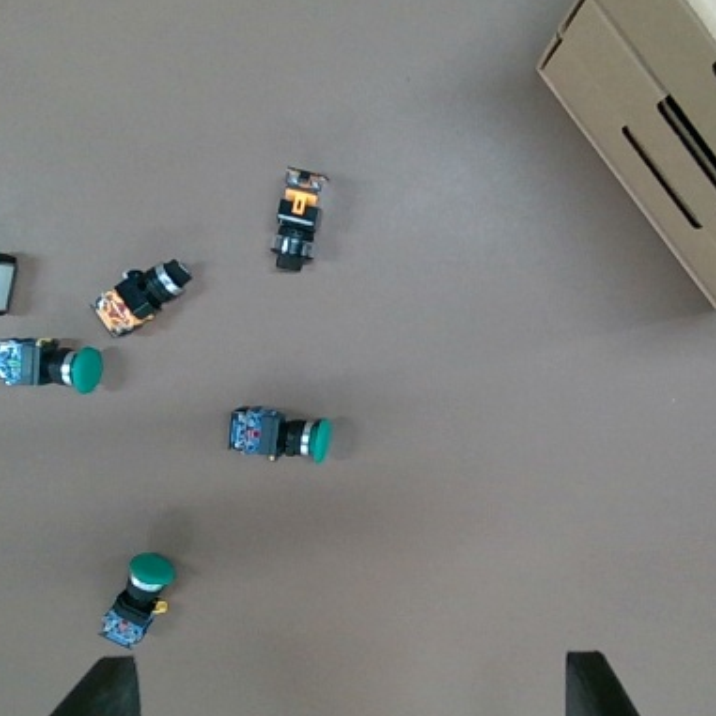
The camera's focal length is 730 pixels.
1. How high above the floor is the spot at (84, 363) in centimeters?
2.5
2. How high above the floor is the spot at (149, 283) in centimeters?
2.5
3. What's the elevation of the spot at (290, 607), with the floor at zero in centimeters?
0.0
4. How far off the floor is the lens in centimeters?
59.6
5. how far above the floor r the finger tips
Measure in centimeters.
44.6
